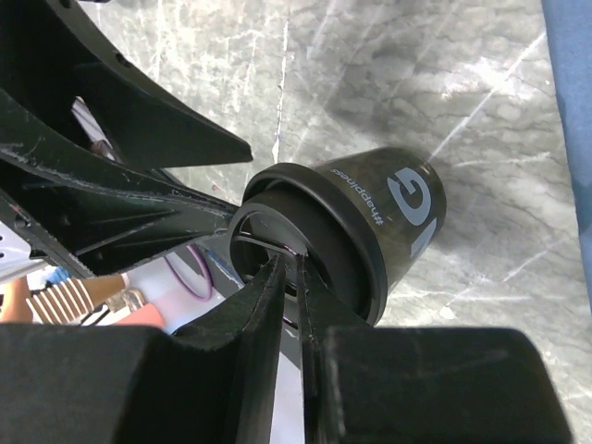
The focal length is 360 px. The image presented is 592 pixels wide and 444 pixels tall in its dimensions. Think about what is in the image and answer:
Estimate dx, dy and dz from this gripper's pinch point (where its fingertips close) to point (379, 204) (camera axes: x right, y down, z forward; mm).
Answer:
(38, -25, 9)

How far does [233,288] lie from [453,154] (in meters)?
0.326

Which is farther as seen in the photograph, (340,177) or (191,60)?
(191,60)

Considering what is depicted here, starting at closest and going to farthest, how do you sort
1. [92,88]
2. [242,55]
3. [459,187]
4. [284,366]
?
[92,88], [459,187], [242,55], [284,366]

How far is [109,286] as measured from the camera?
32.11 inches

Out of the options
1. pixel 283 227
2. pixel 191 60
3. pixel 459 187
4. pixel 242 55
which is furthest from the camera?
pixel 191 60

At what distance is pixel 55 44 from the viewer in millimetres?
157

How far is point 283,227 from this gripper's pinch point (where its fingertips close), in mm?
16

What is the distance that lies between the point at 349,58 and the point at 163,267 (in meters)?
0.525

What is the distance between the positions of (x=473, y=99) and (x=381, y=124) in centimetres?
5.6

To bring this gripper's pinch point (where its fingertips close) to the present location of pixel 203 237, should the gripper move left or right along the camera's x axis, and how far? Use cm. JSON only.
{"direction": "left", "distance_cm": 4.7}

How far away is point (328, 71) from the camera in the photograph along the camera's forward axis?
0.235m

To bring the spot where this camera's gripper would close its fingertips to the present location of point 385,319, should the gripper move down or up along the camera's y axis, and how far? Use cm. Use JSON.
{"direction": "down", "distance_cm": 6.1}

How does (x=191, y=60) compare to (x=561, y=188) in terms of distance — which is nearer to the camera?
(x=561, y=188)

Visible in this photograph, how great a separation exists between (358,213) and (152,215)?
0.320 ft

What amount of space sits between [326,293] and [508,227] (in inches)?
5.40

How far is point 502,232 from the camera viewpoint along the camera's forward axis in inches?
7.69

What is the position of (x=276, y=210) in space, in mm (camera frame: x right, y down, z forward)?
(-11, -4, 147)

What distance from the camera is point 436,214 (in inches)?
7.68

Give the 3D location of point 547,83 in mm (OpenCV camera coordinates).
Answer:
(106, -59, 157)

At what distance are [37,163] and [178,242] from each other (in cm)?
7.7

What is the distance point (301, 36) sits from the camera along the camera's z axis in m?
0.240

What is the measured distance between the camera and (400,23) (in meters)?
0.191

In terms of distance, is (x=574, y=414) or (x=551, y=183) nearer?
(x=574, y=414)

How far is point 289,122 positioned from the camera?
279 mm

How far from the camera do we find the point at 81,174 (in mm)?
136

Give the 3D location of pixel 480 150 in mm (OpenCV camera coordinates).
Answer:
(92, -36, 187)
